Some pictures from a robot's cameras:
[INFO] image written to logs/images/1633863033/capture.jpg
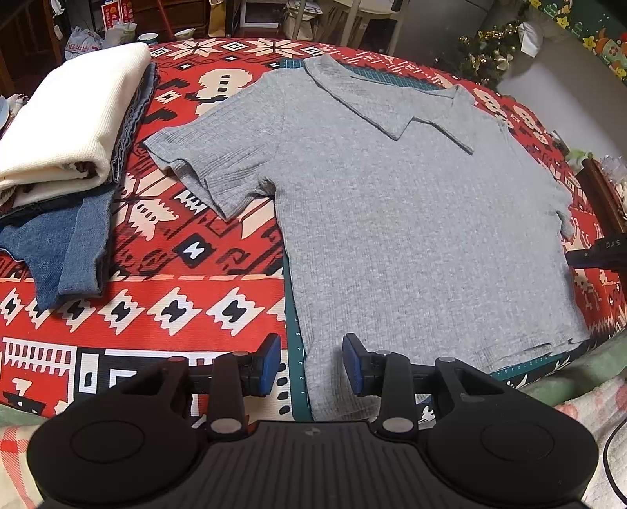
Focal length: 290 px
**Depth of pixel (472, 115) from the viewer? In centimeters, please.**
36.1 centimeters.

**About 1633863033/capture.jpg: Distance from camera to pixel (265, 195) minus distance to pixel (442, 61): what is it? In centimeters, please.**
-106.5 centimeters.

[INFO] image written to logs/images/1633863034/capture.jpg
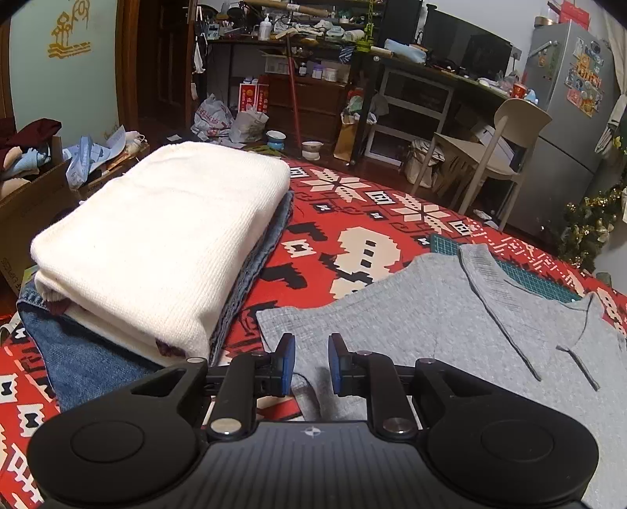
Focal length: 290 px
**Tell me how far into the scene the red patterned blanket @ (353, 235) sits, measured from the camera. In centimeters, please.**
31.8 centimeters.

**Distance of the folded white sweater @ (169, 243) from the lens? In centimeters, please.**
16.0 centimeters.

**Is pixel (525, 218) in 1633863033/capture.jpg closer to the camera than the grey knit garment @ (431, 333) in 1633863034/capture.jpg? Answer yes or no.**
No.

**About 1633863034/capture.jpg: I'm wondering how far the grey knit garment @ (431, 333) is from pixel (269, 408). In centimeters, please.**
14.5 centimeters.

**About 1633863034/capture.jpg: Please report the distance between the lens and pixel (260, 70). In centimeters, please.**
176.5 centimeters.

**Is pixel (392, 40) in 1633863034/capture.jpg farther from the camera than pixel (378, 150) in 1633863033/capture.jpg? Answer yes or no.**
Yes.

